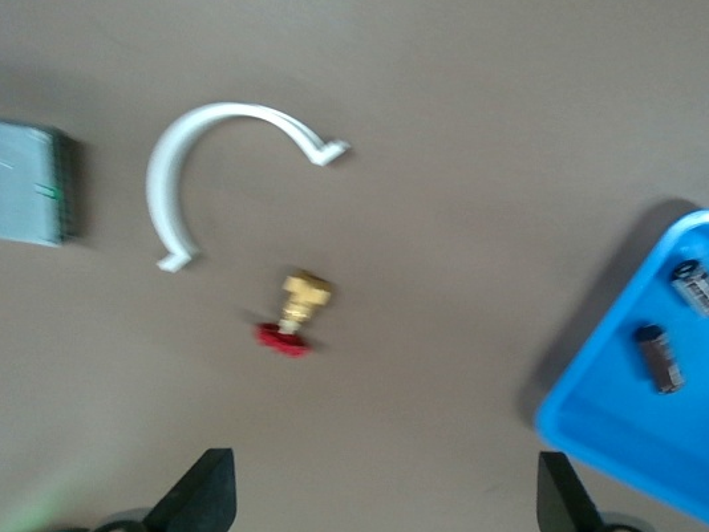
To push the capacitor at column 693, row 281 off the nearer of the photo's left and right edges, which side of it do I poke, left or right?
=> left
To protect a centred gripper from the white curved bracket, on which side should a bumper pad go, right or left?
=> left
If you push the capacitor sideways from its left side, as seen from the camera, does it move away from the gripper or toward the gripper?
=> away from the gripper
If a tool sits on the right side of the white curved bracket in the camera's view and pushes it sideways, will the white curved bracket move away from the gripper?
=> yes
